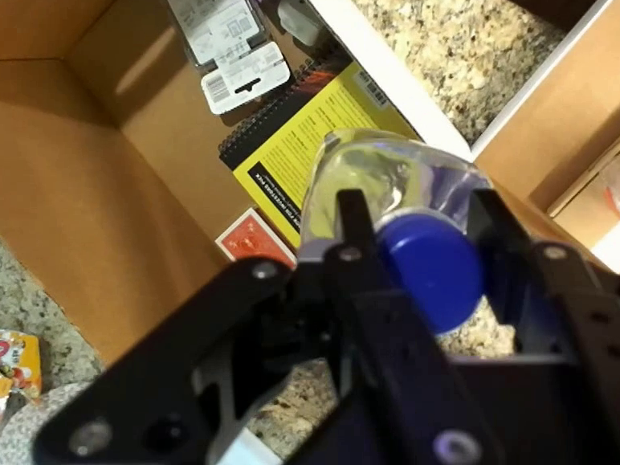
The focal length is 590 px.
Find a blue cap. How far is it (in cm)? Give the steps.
Position in the image: (428, 253)
Opposite edges: (398, 217), (471, 312)
Size in pixels = sqrt((471 - 398)^2 + (312 - 217)^2) = 120 px
Physical size ≈ 3.1 cm
Distance from the camera = focal length * physical size / size in pixels = 590 * 3.1 / 120 = 15.2 cm
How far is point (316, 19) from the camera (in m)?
0.58
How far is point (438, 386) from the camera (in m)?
0.08
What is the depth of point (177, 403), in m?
0.09
